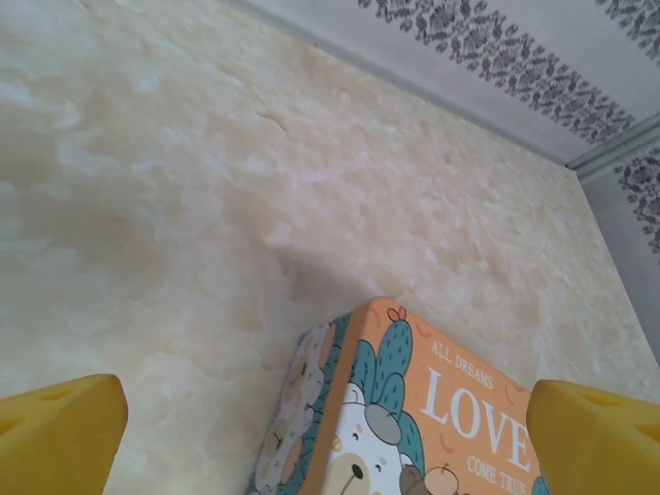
lateral/vertical alignment correction for the tin at x=433, y=413
Measure in meters. Reply in plain English.
Lining up the fingers on the tin at x=433, y=413 means moving them 0.05 metres to the right and 0.09 metres down.
Distance from the jaw tips to the tin at x=433, y=413 along the approach axis in meters? Reply in plain English.
Along the tool axis, the tin at x=433, y=413 sits beyond the tool tip by 0.08 metres.
